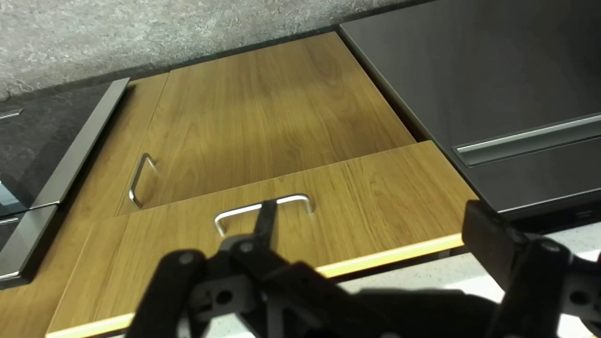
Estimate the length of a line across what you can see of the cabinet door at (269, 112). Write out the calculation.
Actual size ≈ 42.8 cm
Edges: (144, 143), (375, 87)
Size in the image = √((375 - 144)² + (143 - 87)²) = 238 px
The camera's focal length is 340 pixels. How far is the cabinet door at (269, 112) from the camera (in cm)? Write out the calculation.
Distance from the camera = focal length × actual size / size in the image = 340 × 42.8 / 238 = 61.1 cm
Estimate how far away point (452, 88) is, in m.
0.561
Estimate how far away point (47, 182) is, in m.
0.549
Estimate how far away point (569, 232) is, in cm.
34.3
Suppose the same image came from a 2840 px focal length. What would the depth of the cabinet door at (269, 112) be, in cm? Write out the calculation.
Distance from the camera = focal length × actual size / size in the image = 2840 × 42.8 / 238 = 510.7 cm
